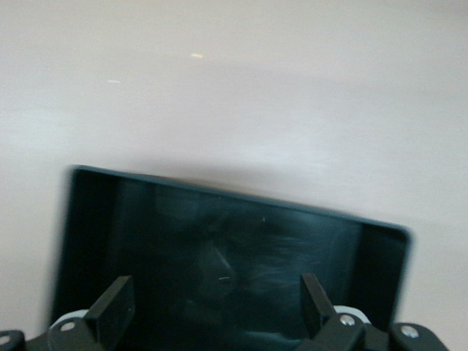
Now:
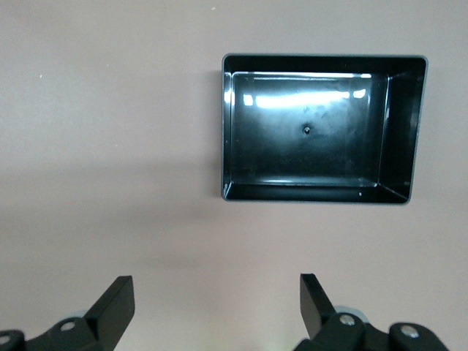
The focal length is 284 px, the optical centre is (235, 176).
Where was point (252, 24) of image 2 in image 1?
[162, 111]
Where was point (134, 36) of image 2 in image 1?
out of view
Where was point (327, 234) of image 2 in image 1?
out of view
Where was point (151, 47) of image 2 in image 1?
[15, 119]
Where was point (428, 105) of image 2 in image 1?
[415, 274]
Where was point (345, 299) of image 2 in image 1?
out of view
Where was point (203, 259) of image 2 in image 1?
out of view
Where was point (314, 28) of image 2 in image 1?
[252, 132]
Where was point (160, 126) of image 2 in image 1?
[9, 231]
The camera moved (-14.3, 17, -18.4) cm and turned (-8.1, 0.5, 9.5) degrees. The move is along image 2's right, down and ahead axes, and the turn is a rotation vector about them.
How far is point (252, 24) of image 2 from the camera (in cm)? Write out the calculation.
In image 1: (162, 111)
Lens distortion: small
Without the rotation = (162, 111) rotated by (8.1, -0.5, -9.5) degrees = (143, 81)
Disparity in x = 143 - 252 = -109 px
Pixels from centre = 143 - 235 = -92 px
Depth = (focal length * move right - pixels from centre * move ahead) / disparity = (284 * (-14.3) - (-92) * (-18.4)) / (-109) = (-4061.2 - 1692.8) / (-109) = -5754 / (-109) = 52.8 cm
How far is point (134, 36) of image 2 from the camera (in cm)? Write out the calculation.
In image 1: out of view, so can't triangulate
Depth by eye ≈ 53.5 cm
